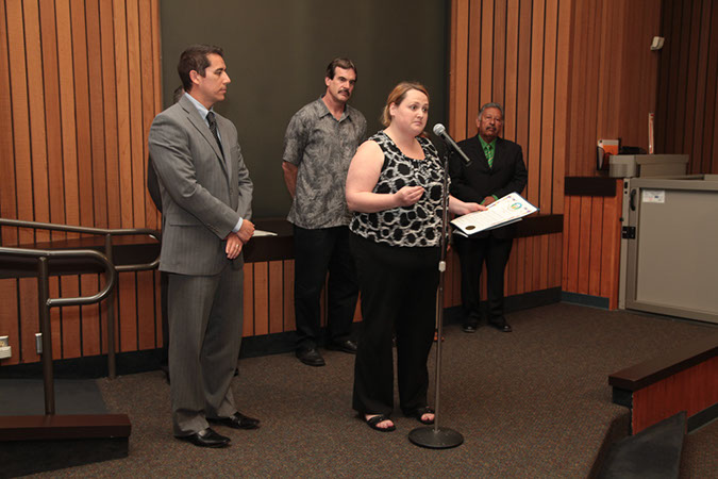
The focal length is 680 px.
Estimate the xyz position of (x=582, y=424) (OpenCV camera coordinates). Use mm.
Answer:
(1010, 835, 3057)

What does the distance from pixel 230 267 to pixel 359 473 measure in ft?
3.19

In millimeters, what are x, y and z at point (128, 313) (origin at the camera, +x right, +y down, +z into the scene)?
(-1260, 404, 3689)

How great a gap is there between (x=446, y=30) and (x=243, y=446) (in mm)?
3916

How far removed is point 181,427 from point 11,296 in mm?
1268

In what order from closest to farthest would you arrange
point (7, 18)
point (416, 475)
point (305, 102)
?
point (416, 475)
point (7, 18)
point (305, 102)

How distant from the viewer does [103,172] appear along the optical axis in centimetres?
385

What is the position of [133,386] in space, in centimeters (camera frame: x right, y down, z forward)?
(-116, 76, 349)

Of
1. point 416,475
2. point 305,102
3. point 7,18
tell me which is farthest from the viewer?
point 305,102

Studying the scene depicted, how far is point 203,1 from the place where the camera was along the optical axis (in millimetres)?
4234

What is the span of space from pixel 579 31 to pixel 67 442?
474 cm

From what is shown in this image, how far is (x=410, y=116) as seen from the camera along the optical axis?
278 centimetres

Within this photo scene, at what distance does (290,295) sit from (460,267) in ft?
4.87

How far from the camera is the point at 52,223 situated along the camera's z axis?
12.3 ft

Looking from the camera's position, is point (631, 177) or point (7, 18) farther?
point (631, 177)

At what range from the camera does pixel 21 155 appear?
11.7 feet

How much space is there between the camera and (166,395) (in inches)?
132

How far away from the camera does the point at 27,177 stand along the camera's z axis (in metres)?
3.61

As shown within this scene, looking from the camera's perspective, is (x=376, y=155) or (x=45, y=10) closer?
(x=376, y=155)

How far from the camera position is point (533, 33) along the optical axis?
17.7 feet

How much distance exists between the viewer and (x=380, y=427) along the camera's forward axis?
9.59 ft

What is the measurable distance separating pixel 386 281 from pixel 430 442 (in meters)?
0.68

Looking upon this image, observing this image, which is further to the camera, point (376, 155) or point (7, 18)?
point (7, 18)
